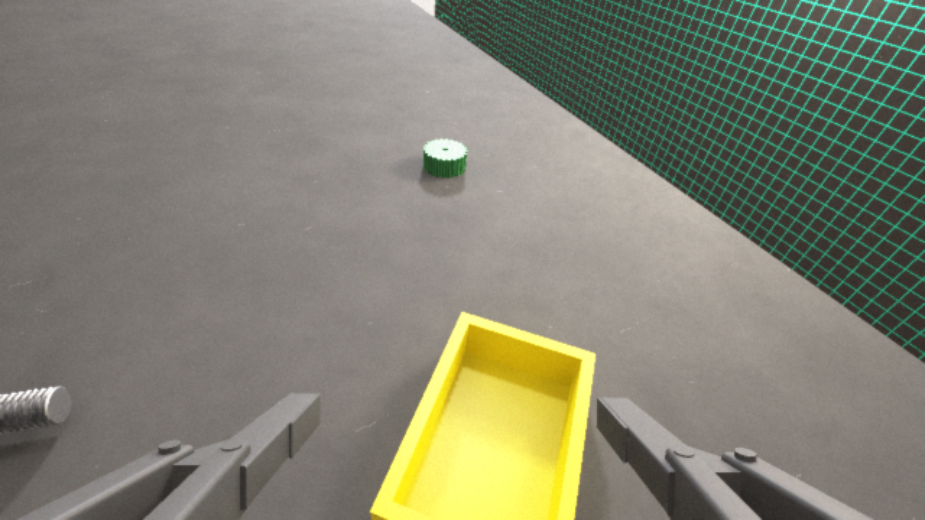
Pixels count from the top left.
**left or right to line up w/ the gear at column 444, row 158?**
left

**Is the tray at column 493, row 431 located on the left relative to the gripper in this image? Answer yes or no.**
no

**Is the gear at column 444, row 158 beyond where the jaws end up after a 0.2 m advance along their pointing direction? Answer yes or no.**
yes

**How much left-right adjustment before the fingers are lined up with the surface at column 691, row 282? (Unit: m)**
right by 0.195

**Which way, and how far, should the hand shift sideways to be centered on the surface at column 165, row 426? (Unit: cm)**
left by 16.3

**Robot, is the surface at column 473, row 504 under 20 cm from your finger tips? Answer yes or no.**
yes

